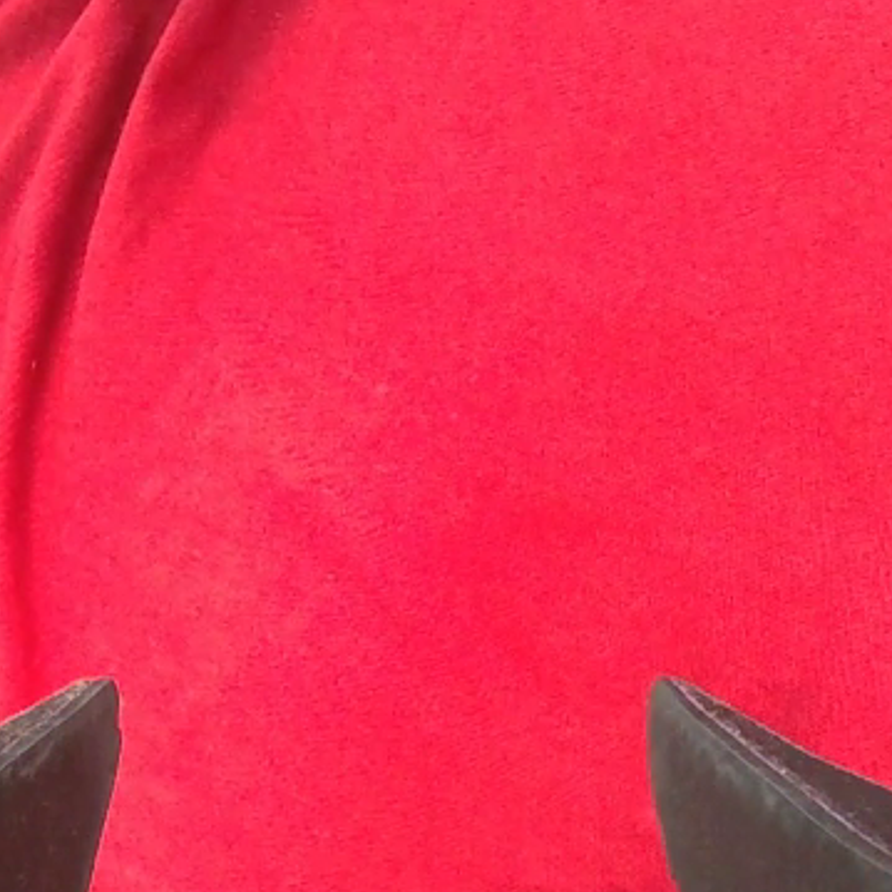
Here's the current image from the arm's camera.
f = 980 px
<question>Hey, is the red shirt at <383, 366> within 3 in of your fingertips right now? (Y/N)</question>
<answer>N</answer>
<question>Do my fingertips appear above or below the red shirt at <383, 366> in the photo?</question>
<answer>below</answer>
